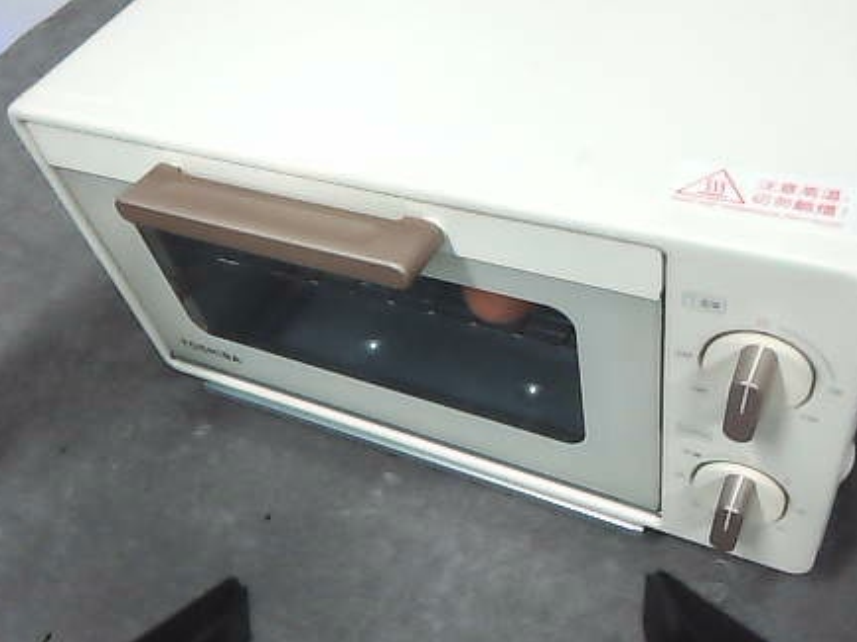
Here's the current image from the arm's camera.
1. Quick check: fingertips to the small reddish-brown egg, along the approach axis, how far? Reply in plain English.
24.3 cm more.
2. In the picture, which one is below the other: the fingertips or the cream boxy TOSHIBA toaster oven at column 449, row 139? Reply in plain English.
The fingertips appear below the cream boxy TOSHIBA toaster oven at column 449, row 139 in the picture.
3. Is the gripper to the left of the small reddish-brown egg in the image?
yes
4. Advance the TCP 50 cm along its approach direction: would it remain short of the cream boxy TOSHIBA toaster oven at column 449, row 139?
no
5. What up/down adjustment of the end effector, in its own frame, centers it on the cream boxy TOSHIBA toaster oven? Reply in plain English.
Go 4.1 cm up.
